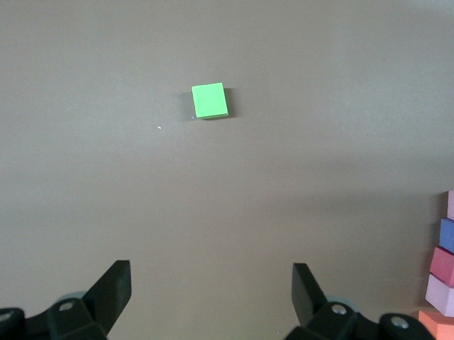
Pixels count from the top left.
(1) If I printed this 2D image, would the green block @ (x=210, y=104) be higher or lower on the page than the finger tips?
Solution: higher
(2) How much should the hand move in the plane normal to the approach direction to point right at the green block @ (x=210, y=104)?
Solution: left by 26mm, up by 161mm
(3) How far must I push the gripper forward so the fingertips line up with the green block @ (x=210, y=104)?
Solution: 375mm
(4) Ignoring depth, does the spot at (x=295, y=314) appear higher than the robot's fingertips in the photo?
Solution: no
